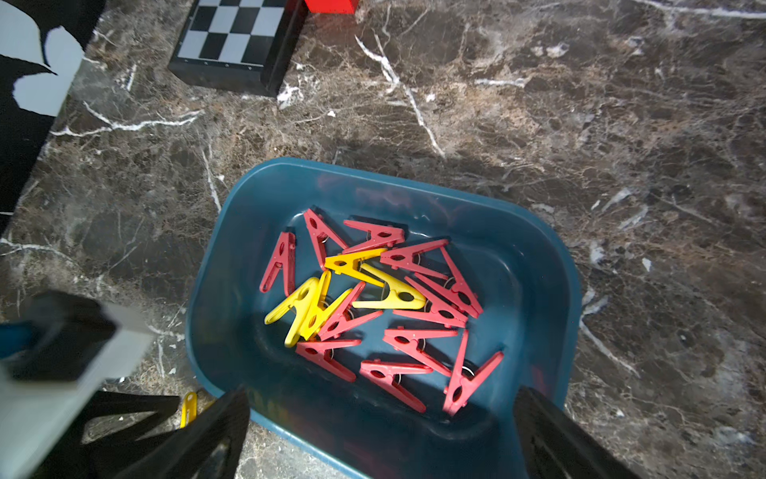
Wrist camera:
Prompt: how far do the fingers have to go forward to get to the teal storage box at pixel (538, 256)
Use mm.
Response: 89 mm ahead.

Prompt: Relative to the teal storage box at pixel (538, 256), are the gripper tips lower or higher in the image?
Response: The gripper tips are lower in the image.

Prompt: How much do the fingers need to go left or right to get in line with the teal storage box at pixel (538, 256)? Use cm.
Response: About 10.1 cm to the right, I think.

